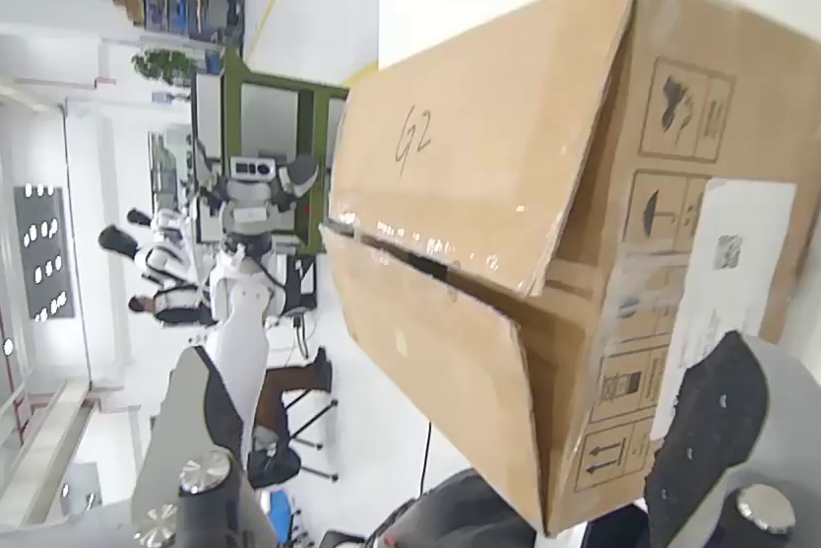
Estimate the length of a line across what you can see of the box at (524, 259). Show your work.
Physical size ≈ 29.4 cm
Edges: (407, 395), (741, 8)
Size in the image = √((741 − 407)² + (395 − 8)²) = 511 px
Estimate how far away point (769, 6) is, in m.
0.255
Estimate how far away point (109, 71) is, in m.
4.958
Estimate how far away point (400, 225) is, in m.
0.316
